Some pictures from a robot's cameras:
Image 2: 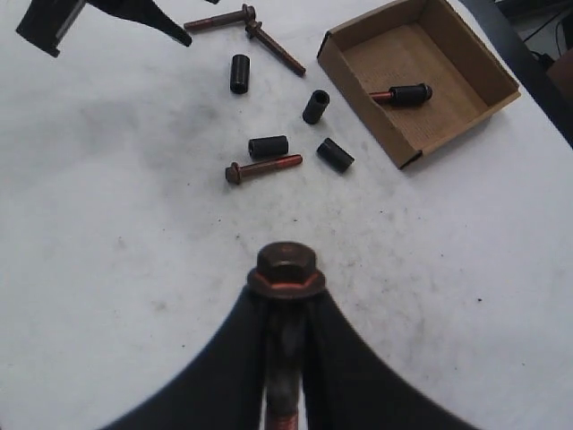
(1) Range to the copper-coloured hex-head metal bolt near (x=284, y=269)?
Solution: ~107 mm
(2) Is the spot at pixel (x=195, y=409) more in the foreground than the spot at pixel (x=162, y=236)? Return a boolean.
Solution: true
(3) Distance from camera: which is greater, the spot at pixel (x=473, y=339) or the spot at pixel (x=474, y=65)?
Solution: the spot at pixel (x=474, y=65)
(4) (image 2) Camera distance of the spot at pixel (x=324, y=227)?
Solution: ~394 mm
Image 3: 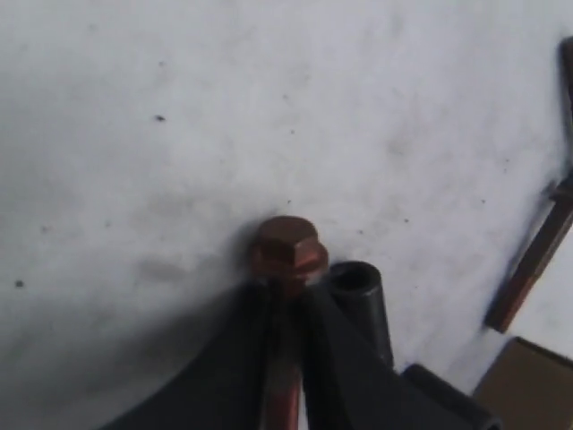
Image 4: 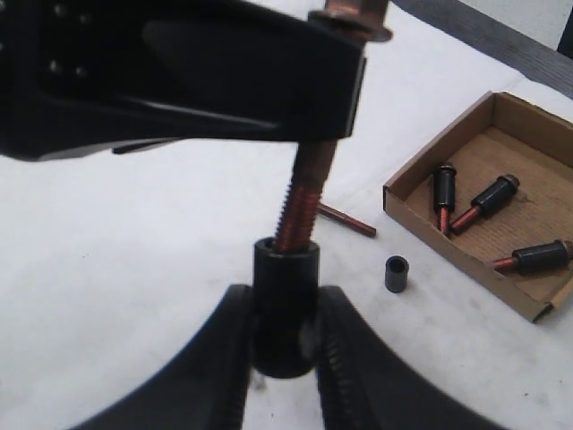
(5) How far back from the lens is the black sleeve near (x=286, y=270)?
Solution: ~109 mm
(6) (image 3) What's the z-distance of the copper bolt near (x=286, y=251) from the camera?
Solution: ~102 mm
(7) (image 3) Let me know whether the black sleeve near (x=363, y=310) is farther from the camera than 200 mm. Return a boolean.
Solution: false
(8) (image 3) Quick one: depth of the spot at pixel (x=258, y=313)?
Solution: ~97 mm
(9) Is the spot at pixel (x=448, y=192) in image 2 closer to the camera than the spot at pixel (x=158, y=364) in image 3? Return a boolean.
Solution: false
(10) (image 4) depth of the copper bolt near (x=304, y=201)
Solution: ~108 mm
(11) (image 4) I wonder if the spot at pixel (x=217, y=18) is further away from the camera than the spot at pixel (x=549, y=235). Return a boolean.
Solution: false
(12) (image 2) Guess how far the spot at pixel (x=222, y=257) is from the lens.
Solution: ~363 mm
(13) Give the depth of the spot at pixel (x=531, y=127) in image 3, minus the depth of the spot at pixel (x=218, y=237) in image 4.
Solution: -238 mm
